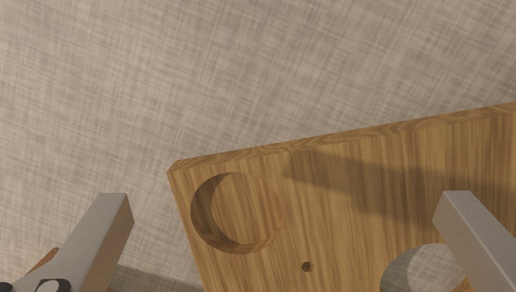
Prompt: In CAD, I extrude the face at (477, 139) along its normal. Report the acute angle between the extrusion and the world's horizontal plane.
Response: about 90°

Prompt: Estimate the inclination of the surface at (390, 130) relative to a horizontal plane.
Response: about 90°

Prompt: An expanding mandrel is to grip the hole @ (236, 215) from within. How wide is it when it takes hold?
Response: about 5 cm

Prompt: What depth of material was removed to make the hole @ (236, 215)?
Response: about 1 cm

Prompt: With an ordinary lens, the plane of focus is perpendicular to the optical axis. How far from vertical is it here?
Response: about 70°

